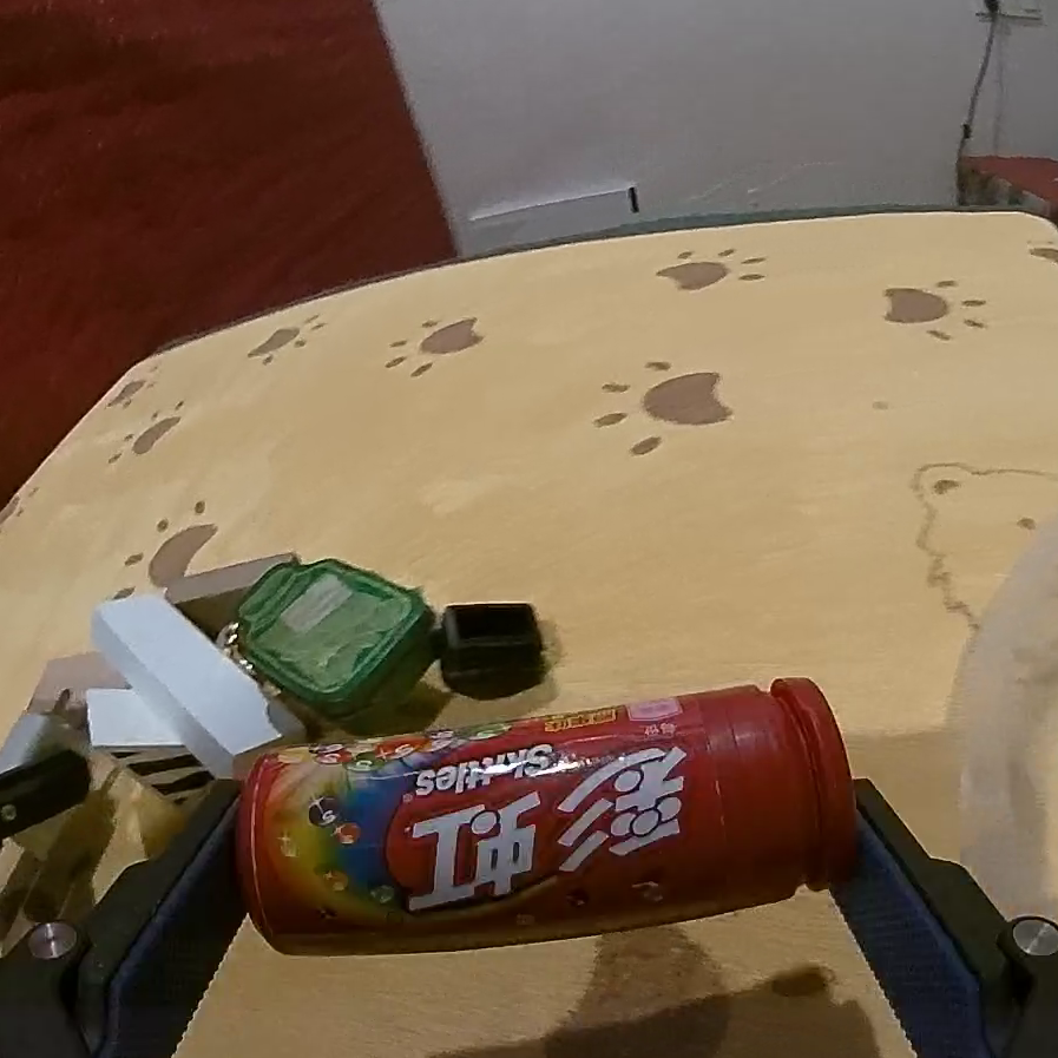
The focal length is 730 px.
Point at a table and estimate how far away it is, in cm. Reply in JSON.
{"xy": [664, 520], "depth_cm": 25.2}
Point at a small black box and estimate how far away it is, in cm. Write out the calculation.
Position in the image: (493, 644)
Edge pixels: (439, 654), (544, 648)
Apparent span = √((544 - 439)² + (654 - 648)²) = 105 px
True span ≈ 3.0 cm
Depth = focal length · true span / apparent span = 730 · 3.0 / 105 = 20.9 cm
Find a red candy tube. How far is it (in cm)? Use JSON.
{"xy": [546, 815], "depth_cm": 9.4}
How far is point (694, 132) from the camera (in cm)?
138.5
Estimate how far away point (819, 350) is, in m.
0.308
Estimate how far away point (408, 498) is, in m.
0.301
